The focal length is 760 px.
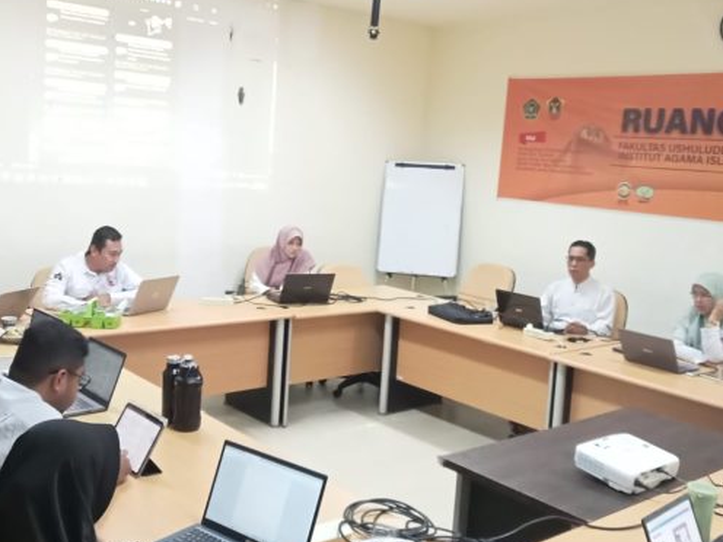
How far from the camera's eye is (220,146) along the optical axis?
5759mm

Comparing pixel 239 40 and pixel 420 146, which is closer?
pixel 239 40

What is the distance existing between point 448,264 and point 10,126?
3.59 meters

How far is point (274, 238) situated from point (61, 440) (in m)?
4.89

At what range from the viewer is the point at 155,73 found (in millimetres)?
5335

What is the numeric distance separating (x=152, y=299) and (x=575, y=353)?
2.33 metres

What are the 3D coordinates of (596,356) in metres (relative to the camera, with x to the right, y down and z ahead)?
(1.24, 0.45, 4.04)

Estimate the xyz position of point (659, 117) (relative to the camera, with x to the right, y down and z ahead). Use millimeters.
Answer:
(2068, -1069, 5245)

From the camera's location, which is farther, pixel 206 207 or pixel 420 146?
pixel 420 146

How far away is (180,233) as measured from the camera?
5642 mm

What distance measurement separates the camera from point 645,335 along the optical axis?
151 inches

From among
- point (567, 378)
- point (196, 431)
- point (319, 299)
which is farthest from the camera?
point (319, 299)

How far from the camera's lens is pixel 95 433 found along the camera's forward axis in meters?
1.37

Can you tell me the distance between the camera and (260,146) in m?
5.95

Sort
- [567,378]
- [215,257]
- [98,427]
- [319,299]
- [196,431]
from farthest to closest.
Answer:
1. [215,257]
2. [319,299]
3. [567,378]
4. [196,431]
5. [98,427]

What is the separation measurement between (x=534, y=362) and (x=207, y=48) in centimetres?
326

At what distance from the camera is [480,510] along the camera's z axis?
2.59 metres

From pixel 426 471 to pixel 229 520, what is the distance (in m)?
2.44

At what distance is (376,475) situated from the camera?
13.3 ft

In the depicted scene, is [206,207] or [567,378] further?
[206,207]

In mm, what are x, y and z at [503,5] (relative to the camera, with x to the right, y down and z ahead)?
(1059, -1984, 5594)

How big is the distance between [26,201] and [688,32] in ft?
14.8

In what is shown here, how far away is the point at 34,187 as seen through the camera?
4.93 meters
